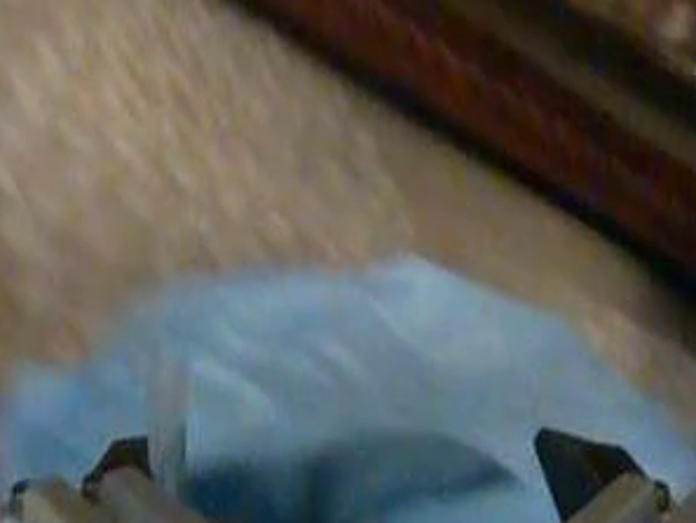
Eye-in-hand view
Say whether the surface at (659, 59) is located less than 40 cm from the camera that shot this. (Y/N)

N

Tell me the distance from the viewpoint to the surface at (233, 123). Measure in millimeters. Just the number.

814

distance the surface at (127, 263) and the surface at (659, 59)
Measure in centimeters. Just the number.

51.5

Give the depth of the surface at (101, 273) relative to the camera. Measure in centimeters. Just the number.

65.0

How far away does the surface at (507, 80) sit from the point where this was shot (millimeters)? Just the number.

847

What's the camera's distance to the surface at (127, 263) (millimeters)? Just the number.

666

